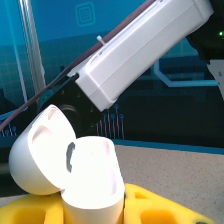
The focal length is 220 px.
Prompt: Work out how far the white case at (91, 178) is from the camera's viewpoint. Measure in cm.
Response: Its depth is about 7.6 centimeters.

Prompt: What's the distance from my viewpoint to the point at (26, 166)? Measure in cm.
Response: 6.2 centimeters, roughly.

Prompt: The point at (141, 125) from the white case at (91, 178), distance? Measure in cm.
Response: The distance is about 77.1 centimeters.

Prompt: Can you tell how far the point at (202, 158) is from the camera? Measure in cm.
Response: About 67.8 centimeters.

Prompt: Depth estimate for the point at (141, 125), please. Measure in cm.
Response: 83.8 centimeters.

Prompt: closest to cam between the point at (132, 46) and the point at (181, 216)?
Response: I'd say the point at (181, 216).

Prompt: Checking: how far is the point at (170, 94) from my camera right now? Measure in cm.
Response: 76.6 centimeters, roughly.

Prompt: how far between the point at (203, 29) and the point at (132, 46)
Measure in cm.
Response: About 12.1 centimeters, straight-line.

